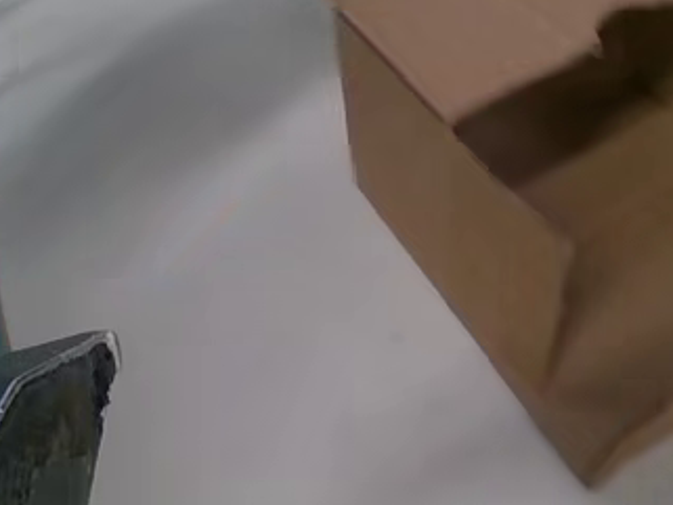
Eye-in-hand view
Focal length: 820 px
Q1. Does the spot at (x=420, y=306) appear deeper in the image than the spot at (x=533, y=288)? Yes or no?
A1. yes

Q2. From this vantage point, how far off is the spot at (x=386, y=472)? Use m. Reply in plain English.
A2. I'd say 0.212 meters.

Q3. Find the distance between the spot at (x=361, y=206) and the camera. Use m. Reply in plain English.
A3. Estimated at 0.270 meters.

